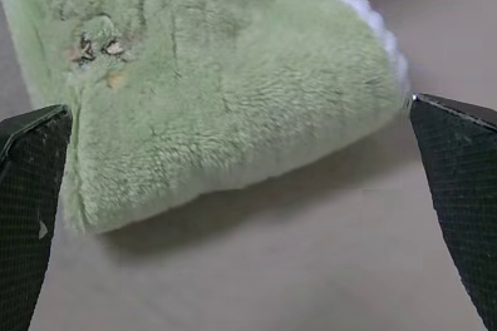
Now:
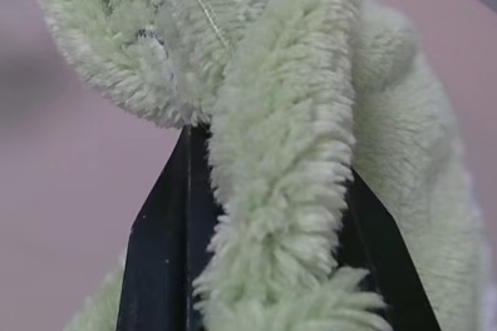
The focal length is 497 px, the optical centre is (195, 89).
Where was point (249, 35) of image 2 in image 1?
moved
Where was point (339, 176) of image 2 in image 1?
moved
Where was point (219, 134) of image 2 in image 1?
moved
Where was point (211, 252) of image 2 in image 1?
moved
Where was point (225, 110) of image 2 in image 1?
moved
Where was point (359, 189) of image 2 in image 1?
on the gripper
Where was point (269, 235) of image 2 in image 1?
moved
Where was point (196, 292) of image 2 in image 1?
moved
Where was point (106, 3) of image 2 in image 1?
moved
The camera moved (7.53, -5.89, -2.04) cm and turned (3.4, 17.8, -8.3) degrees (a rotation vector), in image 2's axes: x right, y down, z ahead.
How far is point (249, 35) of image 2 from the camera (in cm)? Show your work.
Match in image 1: it moved, so can't triangulate
Depth: about 7.2 cm
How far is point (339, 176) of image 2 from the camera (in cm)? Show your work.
Match in image 1: it moved, so can't triangulate
Depth: about 6.1 cm
